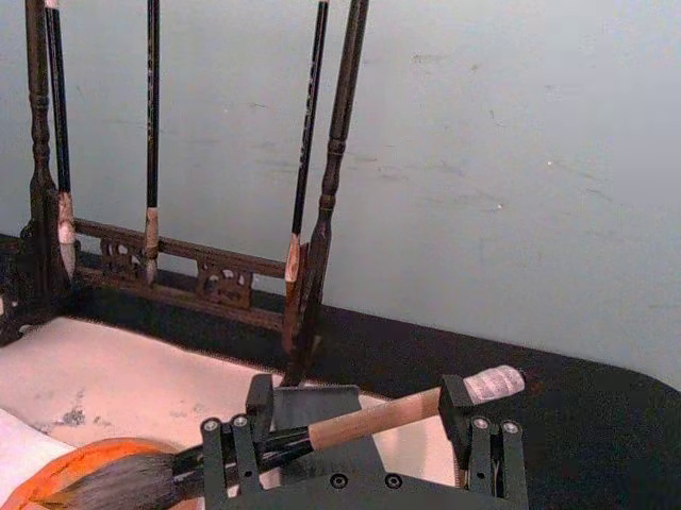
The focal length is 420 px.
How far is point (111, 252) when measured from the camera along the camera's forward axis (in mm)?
362

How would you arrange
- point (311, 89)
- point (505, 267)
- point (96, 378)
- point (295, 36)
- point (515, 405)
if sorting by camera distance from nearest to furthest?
point (311, 89) < point (96, 378) < point (515, 405) < point (295, 36) < point (505, 267)

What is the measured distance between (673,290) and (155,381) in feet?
1.68

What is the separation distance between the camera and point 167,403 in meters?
0.32

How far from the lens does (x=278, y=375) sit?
0.37 m

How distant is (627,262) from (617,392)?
13.4cm

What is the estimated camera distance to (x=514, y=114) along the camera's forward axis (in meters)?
0.41

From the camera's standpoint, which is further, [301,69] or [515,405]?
[301,69]

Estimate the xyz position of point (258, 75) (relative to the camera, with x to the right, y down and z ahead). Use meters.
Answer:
(-0.087, -0.195, 0.452)

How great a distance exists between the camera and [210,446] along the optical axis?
4.94 inches

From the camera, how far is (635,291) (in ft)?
1.45

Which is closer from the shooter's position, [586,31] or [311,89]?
[311,89]

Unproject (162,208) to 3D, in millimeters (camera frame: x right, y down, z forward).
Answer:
(-222, -59, 528)

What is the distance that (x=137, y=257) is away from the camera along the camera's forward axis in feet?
1.17

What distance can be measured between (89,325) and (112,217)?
0.652 ft

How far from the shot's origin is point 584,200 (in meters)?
0.42

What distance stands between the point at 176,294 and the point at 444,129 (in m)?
0.31

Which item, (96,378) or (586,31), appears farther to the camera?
(586,31)

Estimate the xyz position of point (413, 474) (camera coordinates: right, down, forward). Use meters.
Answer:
(0.052, 0.150, 0.285)

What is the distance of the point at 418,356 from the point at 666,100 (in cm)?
33.5

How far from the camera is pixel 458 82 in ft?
1.36

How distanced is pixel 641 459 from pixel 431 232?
0.891ft

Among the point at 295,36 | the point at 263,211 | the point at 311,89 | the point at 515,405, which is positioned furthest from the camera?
the point at 263,211
